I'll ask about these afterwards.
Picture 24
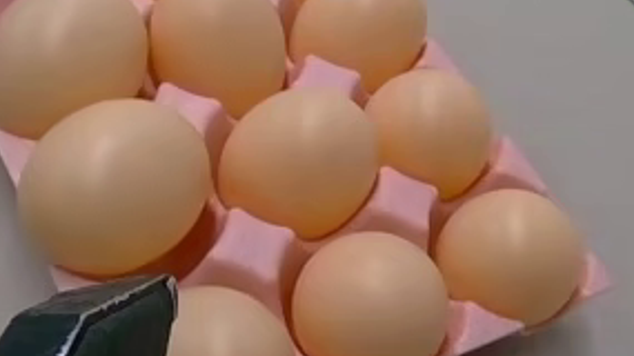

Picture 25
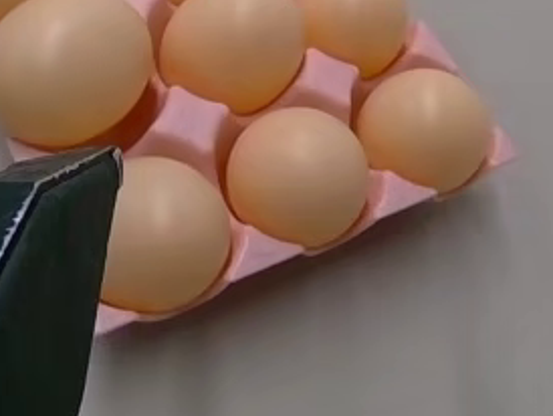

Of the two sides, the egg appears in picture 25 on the left.
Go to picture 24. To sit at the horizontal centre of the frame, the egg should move right.
